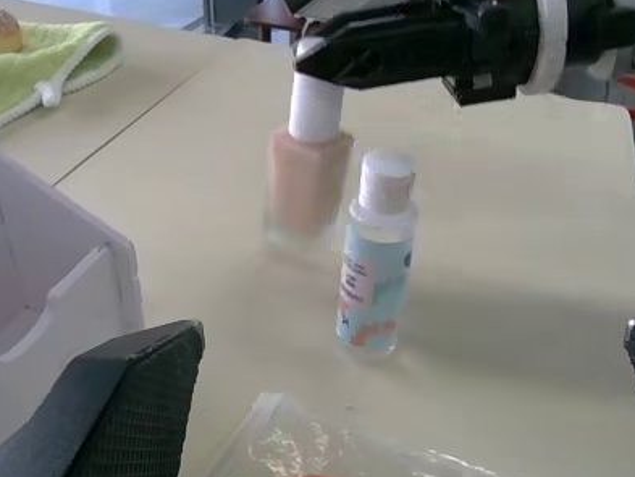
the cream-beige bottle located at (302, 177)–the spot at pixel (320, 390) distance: 11.0cm.
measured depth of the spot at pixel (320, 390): 29.5cm.
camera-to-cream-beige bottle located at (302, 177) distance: 33.6cm.
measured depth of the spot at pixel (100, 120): 50.1cm.
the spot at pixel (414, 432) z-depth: 27.5cm.
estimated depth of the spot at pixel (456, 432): 27.6cm.
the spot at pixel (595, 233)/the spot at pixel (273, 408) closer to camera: The spot at pixel (273, 408).
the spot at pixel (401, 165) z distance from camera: 26.5cm.
